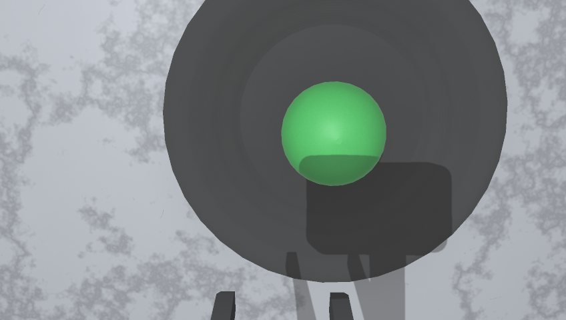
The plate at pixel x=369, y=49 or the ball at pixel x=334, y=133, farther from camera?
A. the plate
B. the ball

A. the plate

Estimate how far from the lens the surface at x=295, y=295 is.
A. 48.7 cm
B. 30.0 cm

B. 30.0 cm

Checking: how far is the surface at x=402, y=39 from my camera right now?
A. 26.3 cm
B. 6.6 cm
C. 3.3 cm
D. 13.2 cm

A. 26.3 cm

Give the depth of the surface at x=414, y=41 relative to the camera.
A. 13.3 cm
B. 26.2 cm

B. 26.2 cm

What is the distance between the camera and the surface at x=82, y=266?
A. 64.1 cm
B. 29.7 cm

B. 29.7 cm

